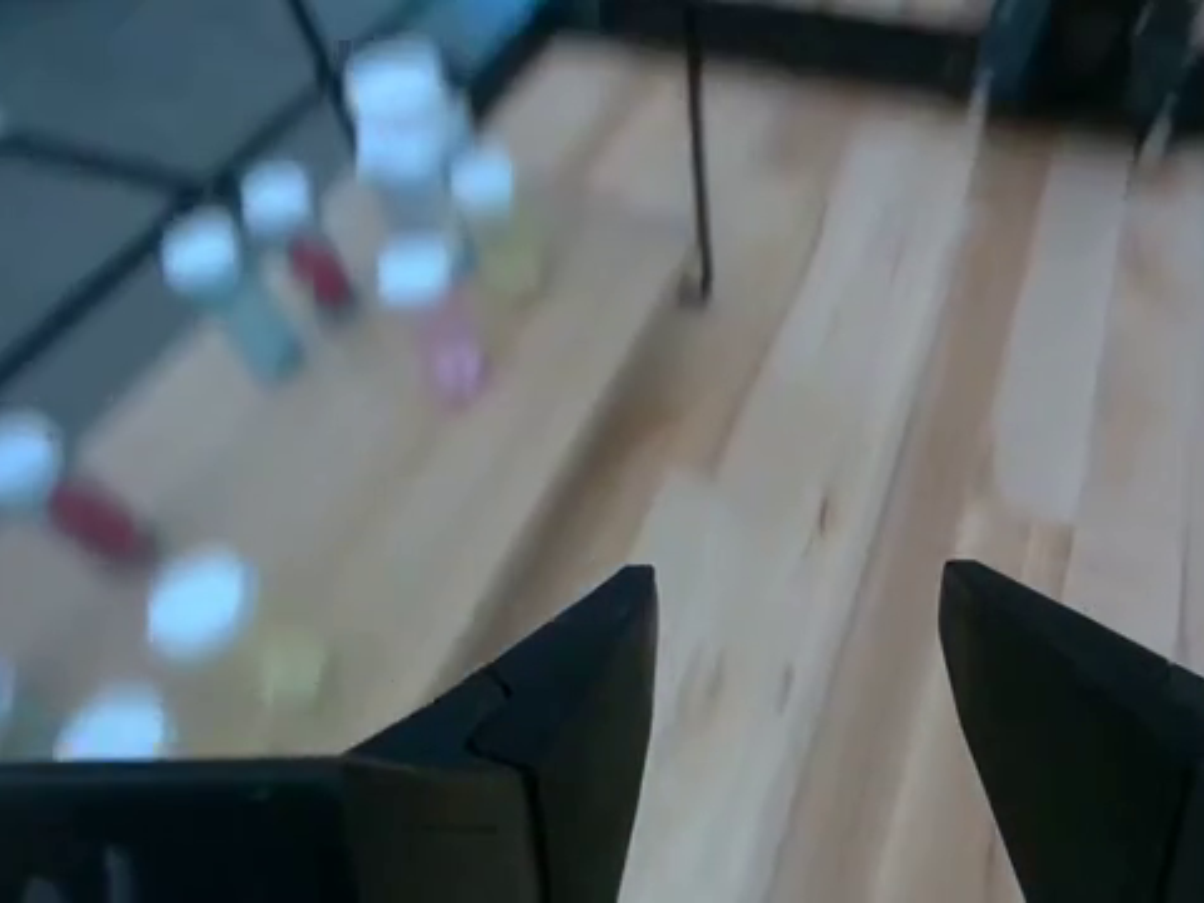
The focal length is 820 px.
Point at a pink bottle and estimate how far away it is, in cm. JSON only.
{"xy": [417, 259], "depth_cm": 30.0}
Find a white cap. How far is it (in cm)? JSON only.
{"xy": [8, 460], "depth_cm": 25.4}
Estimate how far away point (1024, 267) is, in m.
0.436
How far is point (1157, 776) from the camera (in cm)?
6.1
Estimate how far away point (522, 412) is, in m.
0.336
